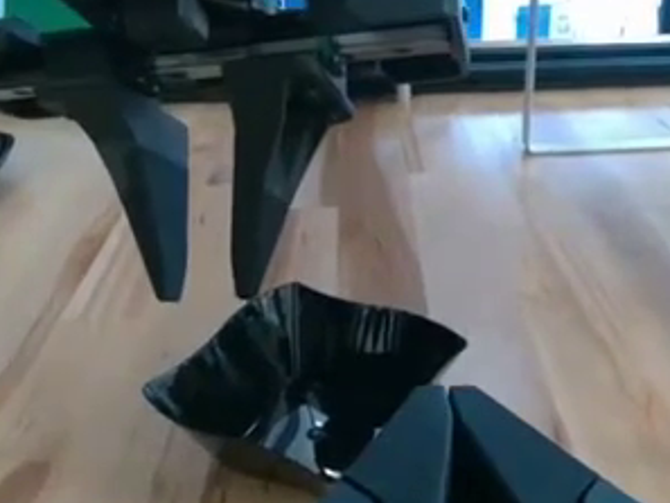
Is it pixel (668, 407) or pixel (228, 285) that's farther from the camera? Answer in JSON. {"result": "pixel (228, 285)"}
Is it pixel (73, 434) or pixel (513, 276) that's farther from the camera? Answer in JSON. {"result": "pixel (513, 276)"}
Is it pixel (655, 242) or pixel (107, 459) that's farther from the camera? Answer in JSON. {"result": "pixel (655, 242)"}
How far does the camera sit from pixel (594, 380) in inches? A rough figure will do. Answer in JSON. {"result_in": 12}
